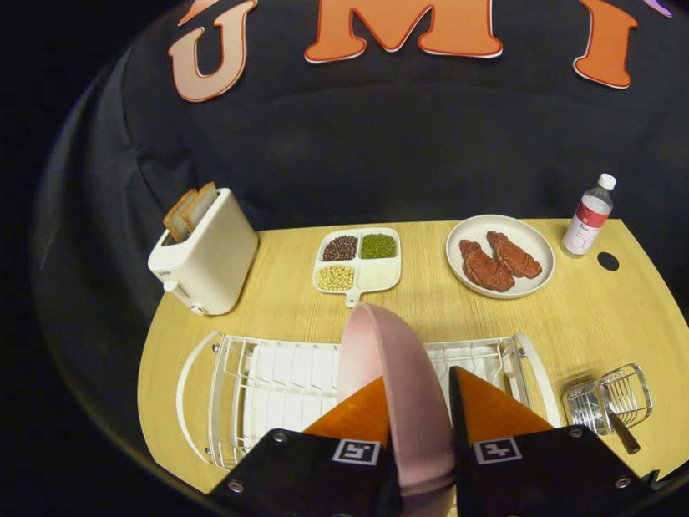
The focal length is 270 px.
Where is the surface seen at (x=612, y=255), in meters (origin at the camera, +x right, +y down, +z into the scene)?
(0.503, -0.008, 0.336)

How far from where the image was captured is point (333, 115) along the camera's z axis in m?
0.436

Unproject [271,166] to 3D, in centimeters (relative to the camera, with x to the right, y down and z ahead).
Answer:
(-17.3, -22.4, 56.0)

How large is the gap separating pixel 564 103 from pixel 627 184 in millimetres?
301

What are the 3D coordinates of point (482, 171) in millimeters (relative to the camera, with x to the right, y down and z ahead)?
(257, -198, 457)

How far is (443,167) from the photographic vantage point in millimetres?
474

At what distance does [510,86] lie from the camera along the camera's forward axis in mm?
302

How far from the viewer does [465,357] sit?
296 millimetres

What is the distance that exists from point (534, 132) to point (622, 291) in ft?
1.234

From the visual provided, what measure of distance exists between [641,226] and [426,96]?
0.714 m

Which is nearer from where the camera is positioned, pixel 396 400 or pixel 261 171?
pixel 396 400

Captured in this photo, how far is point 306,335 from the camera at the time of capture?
38.6 centimetres

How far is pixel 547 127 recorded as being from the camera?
1.102 feet

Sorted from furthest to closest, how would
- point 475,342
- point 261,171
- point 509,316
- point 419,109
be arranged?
1. point 261,171
2. point 419,109
3. point 509,316
4. point 475,342

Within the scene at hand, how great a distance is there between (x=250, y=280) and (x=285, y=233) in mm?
138

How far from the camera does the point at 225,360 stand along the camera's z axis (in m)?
0.308

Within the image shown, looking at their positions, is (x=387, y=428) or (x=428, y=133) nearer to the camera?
(x=387, y=428)

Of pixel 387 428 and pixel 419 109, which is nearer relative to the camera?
pixel 387 428

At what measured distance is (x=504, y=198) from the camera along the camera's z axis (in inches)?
19.35

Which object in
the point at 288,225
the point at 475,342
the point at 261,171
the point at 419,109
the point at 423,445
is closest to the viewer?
the point at 423,445

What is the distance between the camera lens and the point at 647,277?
0.276 meters

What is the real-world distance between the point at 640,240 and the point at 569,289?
19.90 inches

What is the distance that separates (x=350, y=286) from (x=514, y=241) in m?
0.299
